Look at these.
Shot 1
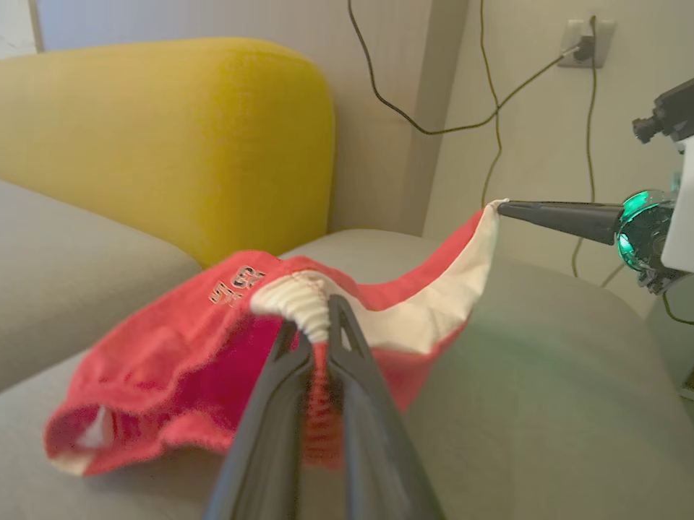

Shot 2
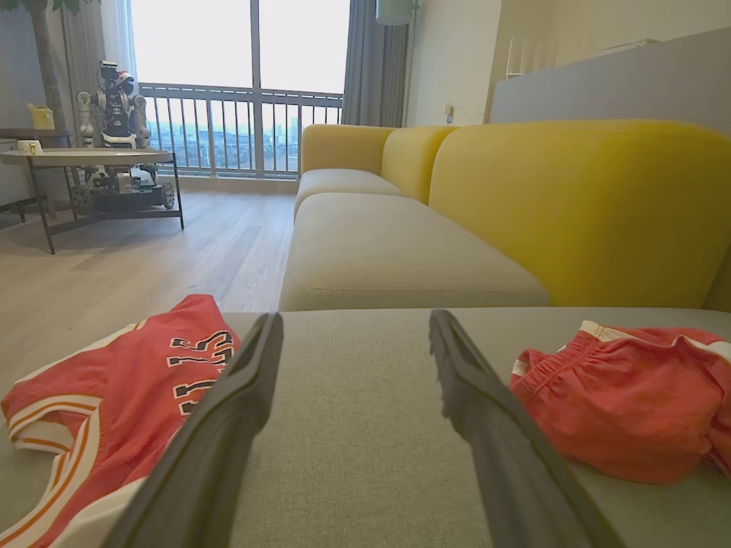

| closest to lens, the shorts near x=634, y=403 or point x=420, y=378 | the shorts near x=634, y=403 |
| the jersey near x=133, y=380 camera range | 11.5 inches |
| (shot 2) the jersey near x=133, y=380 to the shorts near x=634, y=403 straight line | 15.2 inches |
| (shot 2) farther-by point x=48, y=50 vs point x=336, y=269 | 73.1 inches |
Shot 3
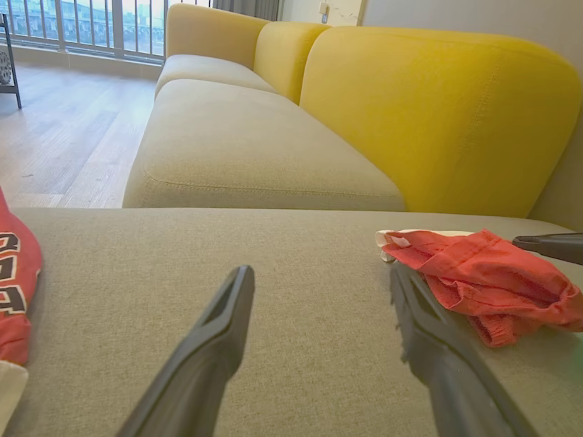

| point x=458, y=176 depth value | 28.1 inches |
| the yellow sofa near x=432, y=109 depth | 29.8 inches |
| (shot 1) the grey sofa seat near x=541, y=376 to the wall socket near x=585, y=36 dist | 29.7 inches |
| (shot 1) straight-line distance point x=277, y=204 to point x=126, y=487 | 20.9 inches |
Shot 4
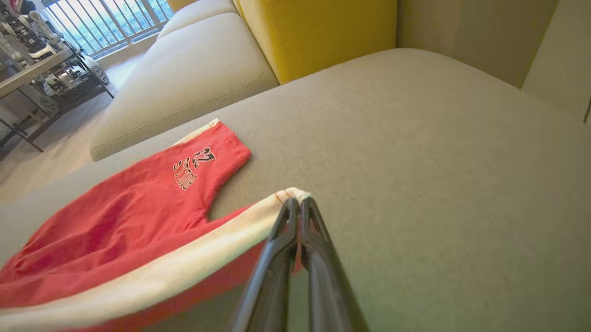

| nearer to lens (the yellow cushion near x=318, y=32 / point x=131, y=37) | the yellow cushion near x=318, y=32 |
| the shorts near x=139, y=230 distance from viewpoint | 9.8 inches |
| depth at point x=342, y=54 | 21.9 inches |
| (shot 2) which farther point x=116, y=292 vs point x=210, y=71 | point x=210, y=71 |
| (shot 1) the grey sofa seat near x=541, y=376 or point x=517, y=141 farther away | point x=517, y=141 |
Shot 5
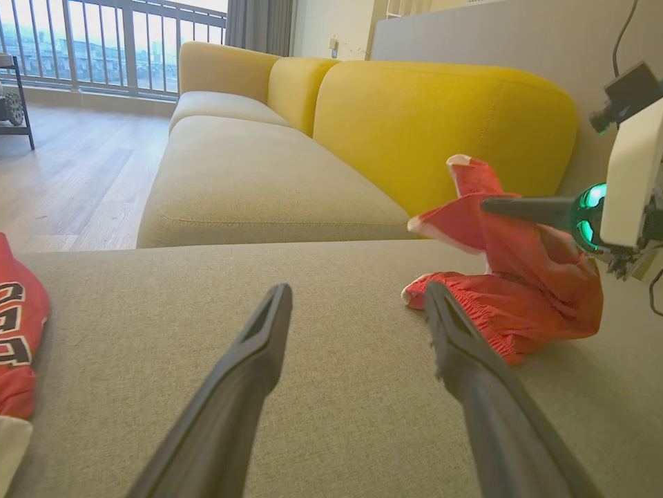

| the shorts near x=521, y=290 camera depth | 11.7 inches |
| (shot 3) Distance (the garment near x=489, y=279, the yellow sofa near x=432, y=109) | 23.0 inches |
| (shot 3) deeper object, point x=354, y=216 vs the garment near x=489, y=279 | point x=354, y=216 |
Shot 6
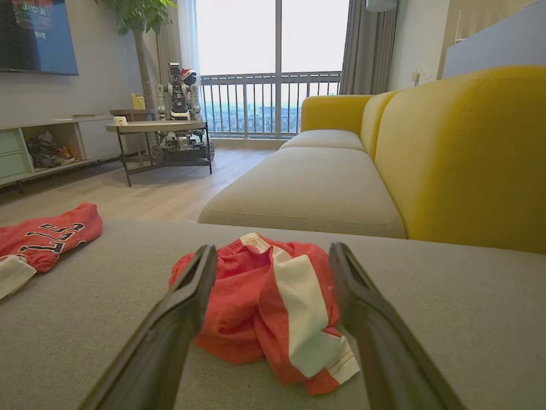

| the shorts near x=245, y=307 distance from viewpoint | 9.1 inches |
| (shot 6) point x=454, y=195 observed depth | 23.4 inches |
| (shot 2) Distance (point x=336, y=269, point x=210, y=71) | 149.7 inches |
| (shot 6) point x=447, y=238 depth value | 24.6 inches |
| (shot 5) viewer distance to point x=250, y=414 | 2.8 inches |
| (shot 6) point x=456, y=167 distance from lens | 22.9 inches |
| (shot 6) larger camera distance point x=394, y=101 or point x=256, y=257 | point x=394, y=101 |
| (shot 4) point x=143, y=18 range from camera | 119.5 inches |
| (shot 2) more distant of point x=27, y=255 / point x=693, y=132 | point x=27, y=255 |
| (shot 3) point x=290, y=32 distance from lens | 73.3 inches |
